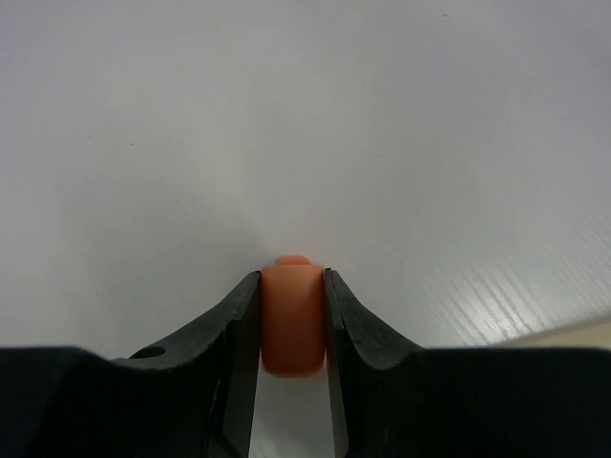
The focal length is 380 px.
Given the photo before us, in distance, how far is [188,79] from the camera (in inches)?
6.84

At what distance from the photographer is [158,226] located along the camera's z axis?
0.533 ft

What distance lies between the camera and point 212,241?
0.519ft

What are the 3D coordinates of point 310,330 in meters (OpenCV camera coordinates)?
(0.001, 0.034, 0.129)

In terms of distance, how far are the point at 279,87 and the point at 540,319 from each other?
14.1 centimetres

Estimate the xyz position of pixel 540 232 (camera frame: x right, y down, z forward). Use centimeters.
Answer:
(8.9, 0.0, 14.3)

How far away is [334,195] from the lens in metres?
0.16

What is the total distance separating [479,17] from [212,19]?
0.12m

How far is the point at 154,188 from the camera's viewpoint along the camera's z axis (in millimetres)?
166

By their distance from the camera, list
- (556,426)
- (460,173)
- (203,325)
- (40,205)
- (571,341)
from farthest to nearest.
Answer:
(40,205)
(460,173)
(571,341)
(203,325)
(556,426)

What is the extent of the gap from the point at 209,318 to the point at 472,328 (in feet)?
0.32

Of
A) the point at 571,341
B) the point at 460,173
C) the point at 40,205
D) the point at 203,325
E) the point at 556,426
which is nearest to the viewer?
the point at 556,426

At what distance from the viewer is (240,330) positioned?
91 millimetres

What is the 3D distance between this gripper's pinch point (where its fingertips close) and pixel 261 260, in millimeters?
16

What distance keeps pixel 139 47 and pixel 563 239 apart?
204 millimetres

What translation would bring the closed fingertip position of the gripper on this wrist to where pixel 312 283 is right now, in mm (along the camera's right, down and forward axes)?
(7, -1, -17)

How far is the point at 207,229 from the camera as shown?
0.524ft

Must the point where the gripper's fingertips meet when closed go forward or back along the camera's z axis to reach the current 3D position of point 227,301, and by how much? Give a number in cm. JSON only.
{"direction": "back", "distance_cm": 3.8}

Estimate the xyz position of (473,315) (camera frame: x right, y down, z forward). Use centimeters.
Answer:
(6.2, 3.1, 14.1)

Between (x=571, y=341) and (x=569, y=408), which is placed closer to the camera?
(x=569, y=408)

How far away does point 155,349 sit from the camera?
3.05 inches

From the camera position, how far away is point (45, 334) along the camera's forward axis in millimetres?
160

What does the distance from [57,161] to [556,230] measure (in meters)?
0.22

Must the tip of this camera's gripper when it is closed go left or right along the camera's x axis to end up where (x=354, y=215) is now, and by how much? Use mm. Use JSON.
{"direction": "right", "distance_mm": 24}

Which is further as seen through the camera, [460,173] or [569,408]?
[460,173]

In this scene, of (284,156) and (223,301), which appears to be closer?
(223,301)

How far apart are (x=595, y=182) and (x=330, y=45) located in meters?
0.12
